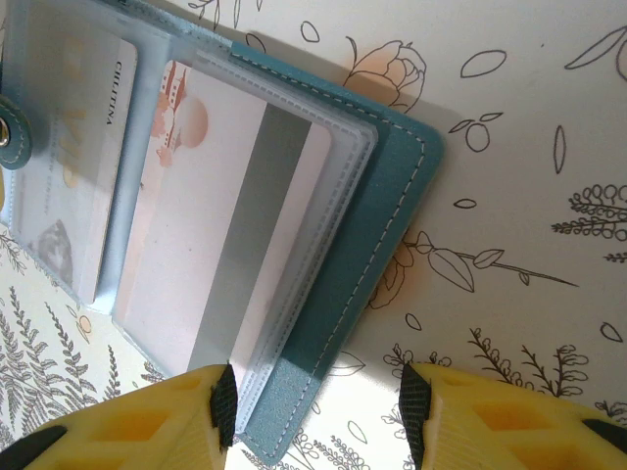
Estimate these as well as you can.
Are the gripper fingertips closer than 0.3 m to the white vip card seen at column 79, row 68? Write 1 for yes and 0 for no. 1
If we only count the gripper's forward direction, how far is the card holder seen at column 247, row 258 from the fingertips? The card holder seen at column 247, row 258: 1.5 cm.
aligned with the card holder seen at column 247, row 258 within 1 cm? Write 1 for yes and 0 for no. 0
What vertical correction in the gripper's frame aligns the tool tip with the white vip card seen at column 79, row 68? It's 6.9 cm up in the gripper's frame.
